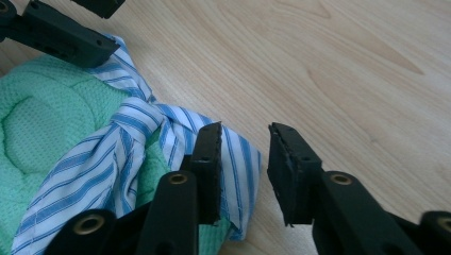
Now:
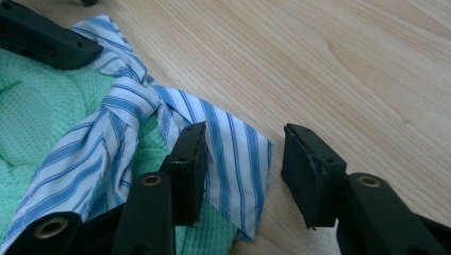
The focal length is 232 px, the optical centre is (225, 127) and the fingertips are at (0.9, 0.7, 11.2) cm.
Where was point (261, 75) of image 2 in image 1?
[248, 97]
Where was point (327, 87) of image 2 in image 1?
[306, 109]
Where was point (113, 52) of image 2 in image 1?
[125, 70]
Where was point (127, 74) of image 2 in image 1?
[137, 95]
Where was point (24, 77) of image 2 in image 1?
[35, 91]
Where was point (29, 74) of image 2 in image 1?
[39, 90]
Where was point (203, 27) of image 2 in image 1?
[198, 53]
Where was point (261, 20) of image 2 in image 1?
[249, 49]
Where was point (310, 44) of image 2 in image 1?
[291, 70]
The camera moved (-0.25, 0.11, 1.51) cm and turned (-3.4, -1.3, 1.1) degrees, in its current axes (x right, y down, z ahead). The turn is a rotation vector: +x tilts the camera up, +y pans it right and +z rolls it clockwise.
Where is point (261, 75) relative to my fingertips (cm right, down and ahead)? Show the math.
Same point in image 1: (248, 97)
Lens distortion: small
With the camera's turn undone = (248, 97) rotated by (3.4, 1.3, -1.1) degrees = (253, 82)
Shift in x = 253 - 261 = -8 px, too small to triangulate
Depth ≈ 12.6 cm
Right of the camera = (x - centre x) * depth / focal length = (261 - 225) * 12.6 / 232 = 2.0 cm
Down from the camera = (y - centre y) * depth / focal length = (75 - 127) * 12.6 / 232 = -2.8 cm
From the fingertips = (right, down, depth) - fingertips = (2.0, -2.8, 12.6) - (0.9, 0.7, 11.2) = (1.1, -3.5, 1.4) cm
Between the fingers? no
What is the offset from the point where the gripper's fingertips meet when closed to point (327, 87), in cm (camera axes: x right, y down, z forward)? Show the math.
Same point in image 1: (306, 109)
Lens distortion: small
With the camera's turn undone = (306, 109) rotated by (3.4, 1.3, -1.1) degrees = (312, 93)
Shift in x = 312 - 327 = -15 px
Pixels from centre = 312 - 225 = 87 px
Depth = (focal length * move right - pixels from centre * move ahead) / shift = (232 * (-0.25) - 87 * 1.51) / (-15) = (-58 - 131.37) / (-15) = -189.37 / (-15) = 12.6 cm
Right of the camera = (x - centre x) * depth / focal length = (327 - 225) * 12.6 / 232 = 5.5 cm
Down from the camera = (y - centre y) * depth / focal length = (87 - 127) * 12.6 / 232 = -2.2 cm
From the fingertips = (right, down, depth) - fingertips = (5.5, -2.2, 12.6) - (0.9, 0.7, 11.2) = (4.6, -2.9, 1.4) cm
Between the fingers? no
